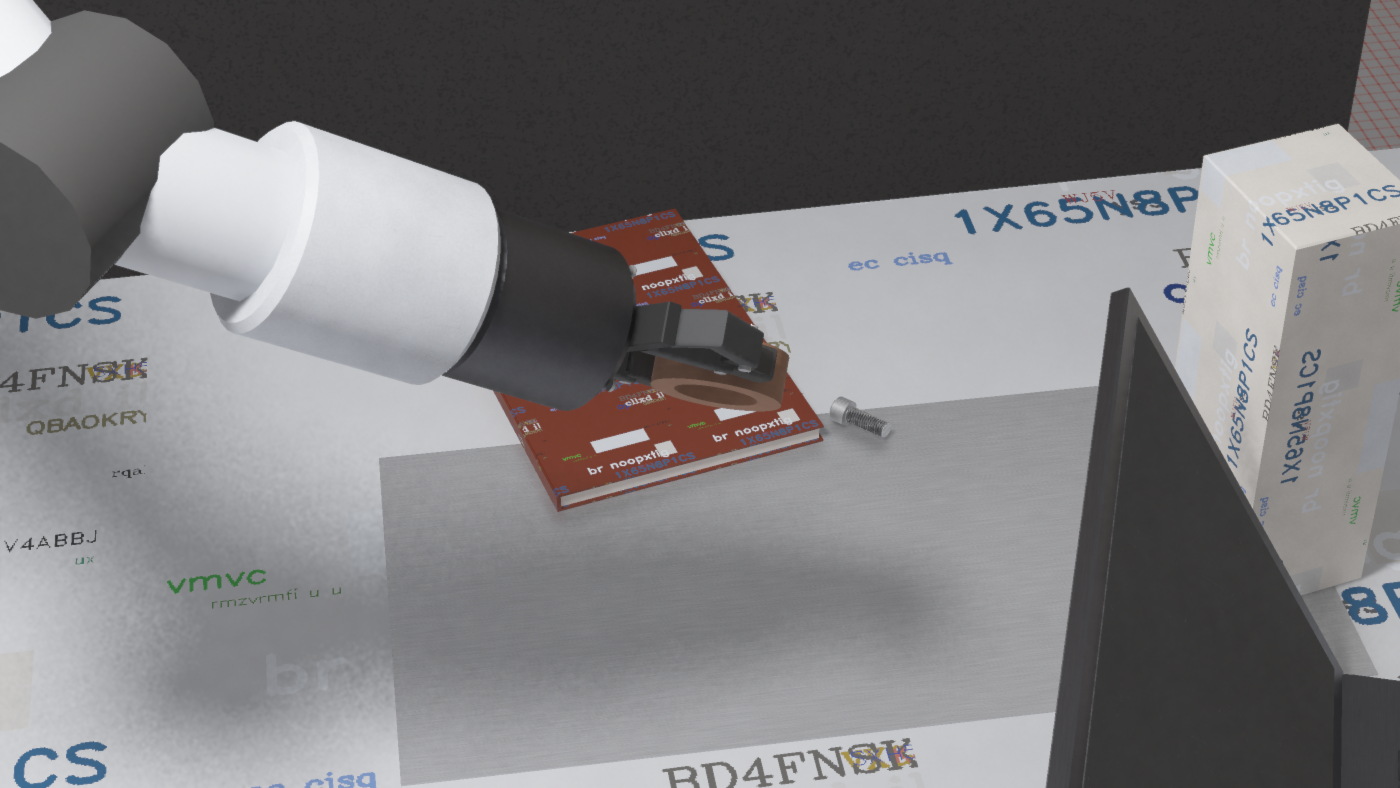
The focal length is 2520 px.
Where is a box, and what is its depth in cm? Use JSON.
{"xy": [1298, 338], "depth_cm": 100.8}
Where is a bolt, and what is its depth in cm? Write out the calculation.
Position in the image: (857, 417)
Opposite edges: (831, 405), (889, 431)
Apparent size = sqrt((889 - 831)**2 + (431 - 405)**2) = 64 px
Actual size ~ 3.1 cm
Depth = focal length * actual size / apparent size = 2520 * 3.1 / 64 = 122.1 cm
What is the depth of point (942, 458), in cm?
118.6
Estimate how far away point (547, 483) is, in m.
1.16
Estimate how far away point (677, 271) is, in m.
1.29
